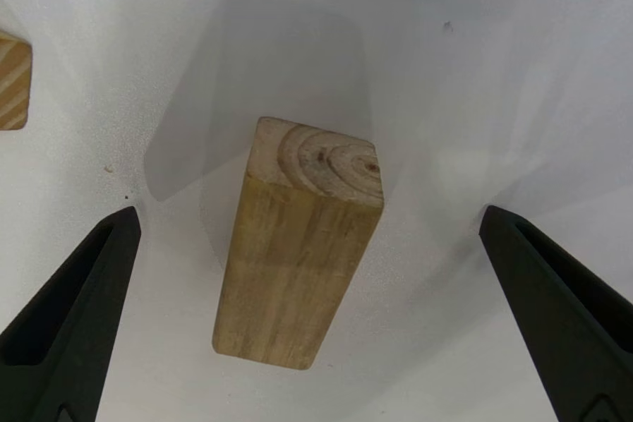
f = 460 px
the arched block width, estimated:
29 mm
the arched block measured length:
65 mm
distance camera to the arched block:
100 mm
